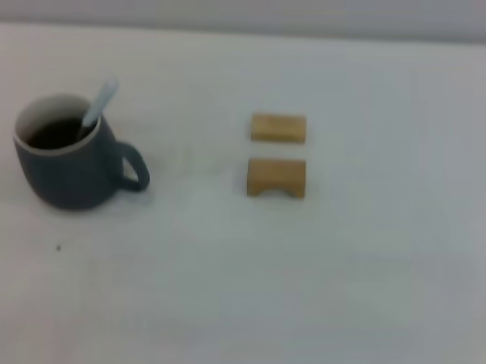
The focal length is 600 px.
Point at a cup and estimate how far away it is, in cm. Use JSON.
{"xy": [76, 176], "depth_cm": 56.5}
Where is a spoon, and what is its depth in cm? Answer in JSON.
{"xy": [91, 118], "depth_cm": 58.2}
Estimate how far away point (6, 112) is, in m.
0.696
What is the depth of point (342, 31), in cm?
80.7
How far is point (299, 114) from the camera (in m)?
0.718
